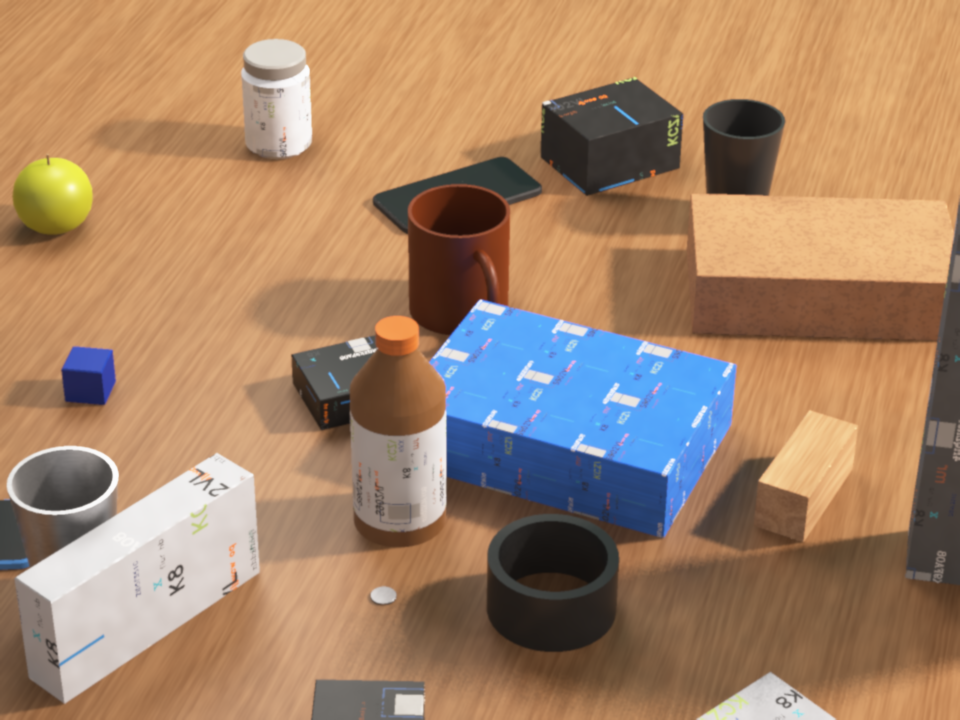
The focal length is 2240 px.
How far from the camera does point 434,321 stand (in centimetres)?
185.0

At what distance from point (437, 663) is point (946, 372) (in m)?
0.396

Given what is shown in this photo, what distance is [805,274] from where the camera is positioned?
1.827 m

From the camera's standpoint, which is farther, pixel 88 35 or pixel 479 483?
pixel 88 35

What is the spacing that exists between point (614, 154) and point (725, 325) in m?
0.250

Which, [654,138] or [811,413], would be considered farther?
[654,138]

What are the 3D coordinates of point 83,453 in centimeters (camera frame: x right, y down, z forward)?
(-27.4, 6.5, 154.8)

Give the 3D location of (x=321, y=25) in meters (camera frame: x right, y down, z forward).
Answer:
(-0.164, -0.345, 2.313)

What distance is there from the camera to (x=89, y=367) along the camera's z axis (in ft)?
5.756

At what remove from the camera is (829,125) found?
2.149m

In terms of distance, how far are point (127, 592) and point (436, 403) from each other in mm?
252

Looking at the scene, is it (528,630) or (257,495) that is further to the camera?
(257,495)

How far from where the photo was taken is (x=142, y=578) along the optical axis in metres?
1.504

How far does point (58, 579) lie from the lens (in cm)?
146.0

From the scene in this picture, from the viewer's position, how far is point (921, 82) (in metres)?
2.223

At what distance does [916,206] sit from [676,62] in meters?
0.415

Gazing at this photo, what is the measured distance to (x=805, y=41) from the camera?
2.293m
